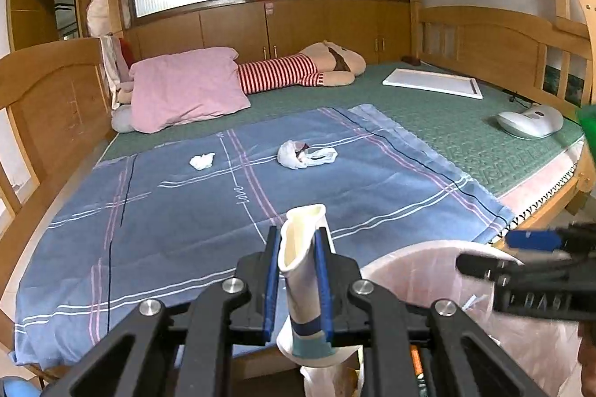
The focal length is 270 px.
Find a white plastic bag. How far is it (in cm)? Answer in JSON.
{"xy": [305, 155], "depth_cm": 60.6}
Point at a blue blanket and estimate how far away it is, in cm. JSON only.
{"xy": [175, 219], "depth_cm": 49.2}
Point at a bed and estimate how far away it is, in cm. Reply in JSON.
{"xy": [461, 119], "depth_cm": 81.3}
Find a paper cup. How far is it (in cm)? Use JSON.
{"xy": [303, 281], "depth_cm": 10.1}
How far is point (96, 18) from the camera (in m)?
1.086
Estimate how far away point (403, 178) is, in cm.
54.2
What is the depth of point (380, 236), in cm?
41.5
